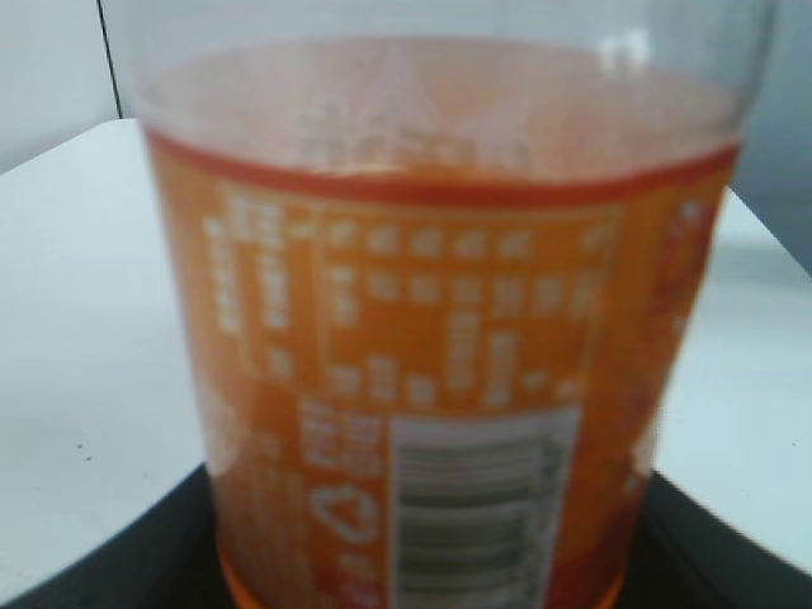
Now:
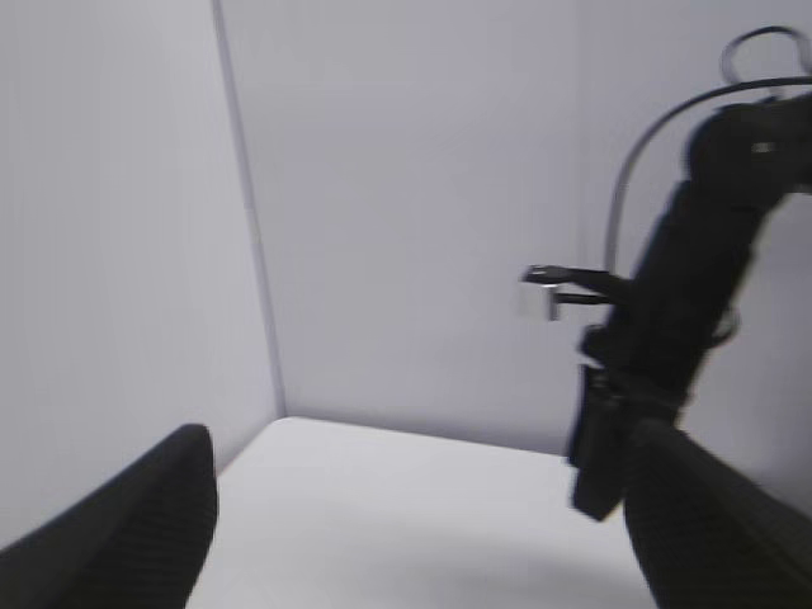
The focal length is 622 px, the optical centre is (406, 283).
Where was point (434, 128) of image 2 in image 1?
out of view
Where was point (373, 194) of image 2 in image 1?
out of view
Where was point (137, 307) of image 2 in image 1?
out of view
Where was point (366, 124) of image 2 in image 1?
out of view
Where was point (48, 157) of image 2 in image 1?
out of view
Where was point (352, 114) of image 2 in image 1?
out of view
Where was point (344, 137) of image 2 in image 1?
out of view
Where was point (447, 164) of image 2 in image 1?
out of view
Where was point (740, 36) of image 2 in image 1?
out of view
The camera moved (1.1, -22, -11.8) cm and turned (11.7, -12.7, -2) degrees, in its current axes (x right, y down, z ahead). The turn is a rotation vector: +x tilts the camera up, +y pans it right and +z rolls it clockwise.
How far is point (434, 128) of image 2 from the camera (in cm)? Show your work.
Same point in image 1: out of view, so can't triangulate
Estimated depth: about 68.9 cm
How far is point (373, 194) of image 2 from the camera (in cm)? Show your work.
Same point in image 1: out of view, so can't triangulate
Estimated depth: about 73.8 cm
